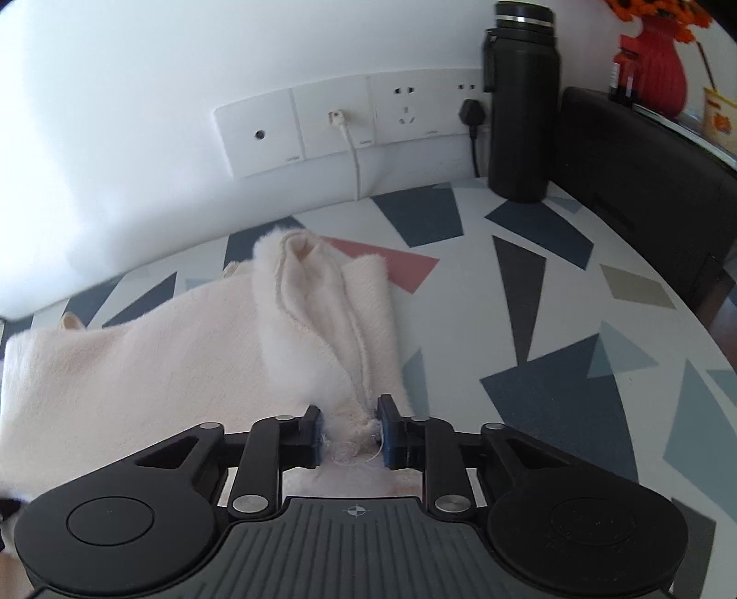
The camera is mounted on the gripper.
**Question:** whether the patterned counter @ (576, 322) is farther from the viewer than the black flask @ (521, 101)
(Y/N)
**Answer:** N

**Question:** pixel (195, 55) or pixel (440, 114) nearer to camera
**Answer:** pixel (195, 55)

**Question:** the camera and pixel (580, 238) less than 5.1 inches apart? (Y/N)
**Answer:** N

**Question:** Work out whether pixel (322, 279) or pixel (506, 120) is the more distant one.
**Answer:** pixel (506, 120)

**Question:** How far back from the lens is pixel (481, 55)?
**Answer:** 11.8 inches

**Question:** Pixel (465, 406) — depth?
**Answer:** 8.0 inches

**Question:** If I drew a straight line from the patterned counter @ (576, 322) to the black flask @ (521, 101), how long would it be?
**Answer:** 9.2 inches

